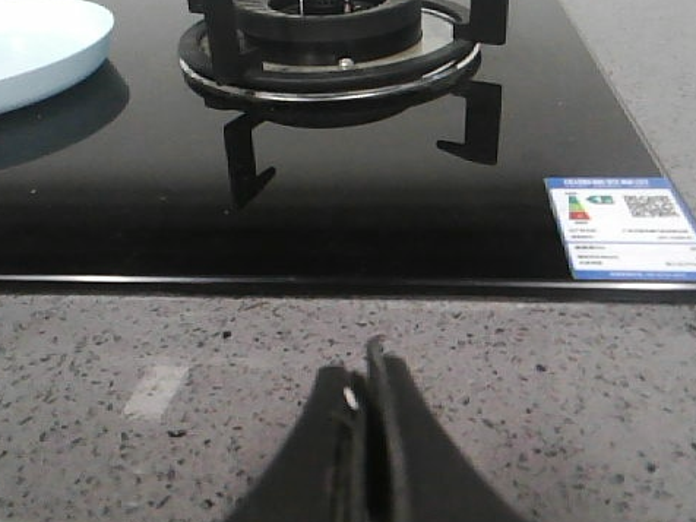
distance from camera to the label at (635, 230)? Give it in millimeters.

It's about 244 mm away.

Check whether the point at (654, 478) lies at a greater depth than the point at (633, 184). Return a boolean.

false

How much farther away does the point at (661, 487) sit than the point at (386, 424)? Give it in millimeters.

Looks like 79 mm.

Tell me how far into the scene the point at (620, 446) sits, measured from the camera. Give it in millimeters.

179 mm from the camera.

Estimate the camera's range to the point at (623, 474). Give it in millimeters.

The depth is 172 mm.

